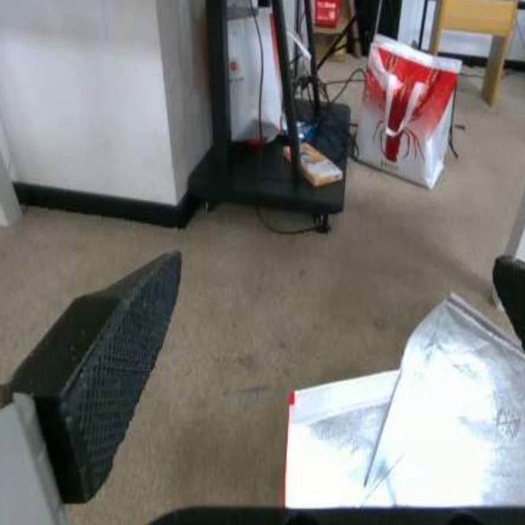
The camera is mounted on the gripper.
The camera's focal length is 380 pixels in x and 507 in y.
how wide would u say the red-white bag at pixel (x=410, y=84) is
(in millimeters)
about 290 millimeters
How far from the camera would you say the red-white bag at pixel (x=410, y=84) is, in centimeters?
about 116.4 centimeters
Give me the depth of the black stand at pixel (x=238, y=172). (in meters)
about 1.061 meters
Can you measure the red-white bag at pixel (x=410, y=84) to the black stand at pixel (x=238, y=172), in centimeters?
about 56.6 centimeters
